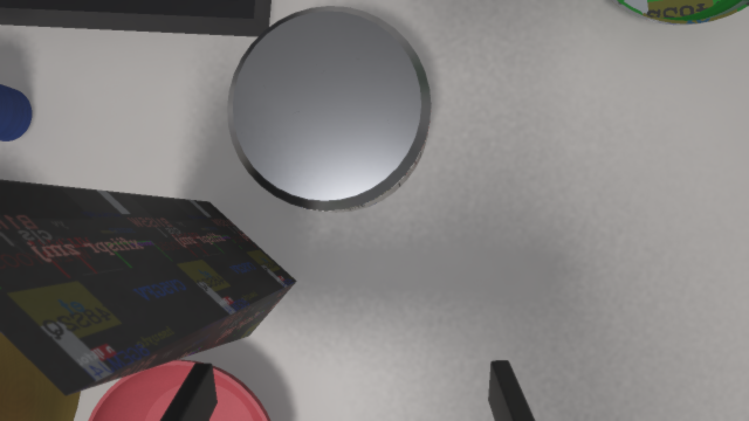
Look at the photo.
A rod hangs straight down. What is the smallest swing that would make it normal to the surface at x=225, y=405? 0 degrees.
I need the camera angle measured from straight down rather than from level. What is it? 5 degrees.
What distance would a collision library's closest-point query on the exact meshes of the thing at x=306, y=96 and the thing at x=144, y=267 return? 1.1 inches.
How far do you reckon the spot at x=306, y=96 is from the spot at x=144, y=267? 3.7 inches.
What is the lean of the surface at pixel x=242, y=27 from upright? 0 degrees.
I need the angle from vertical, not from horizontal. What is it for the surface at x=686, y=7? 90 degrees.
